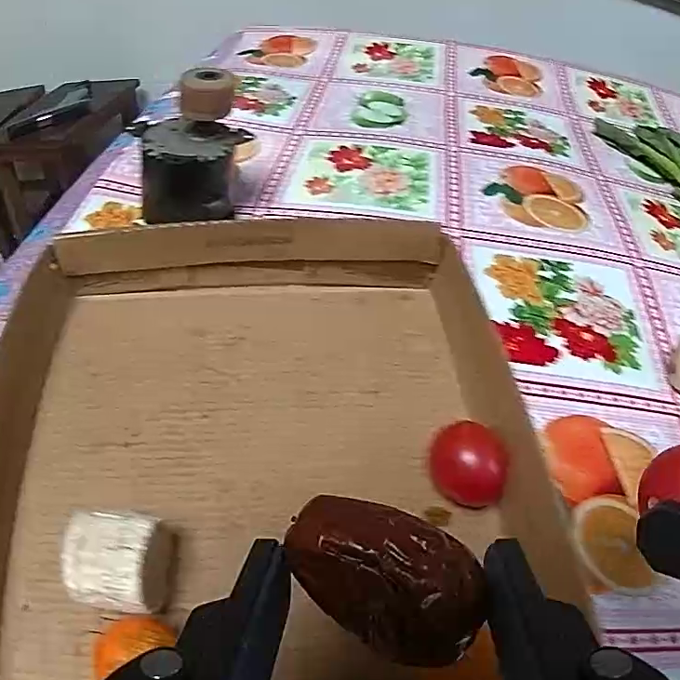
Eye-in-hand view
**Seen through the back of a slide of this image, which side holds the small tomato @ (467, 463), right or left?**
left

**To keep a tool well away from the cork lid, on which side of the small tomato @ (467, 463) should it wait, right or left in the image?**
right

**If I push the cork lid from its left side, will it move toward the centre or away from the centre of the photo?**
toward the centre

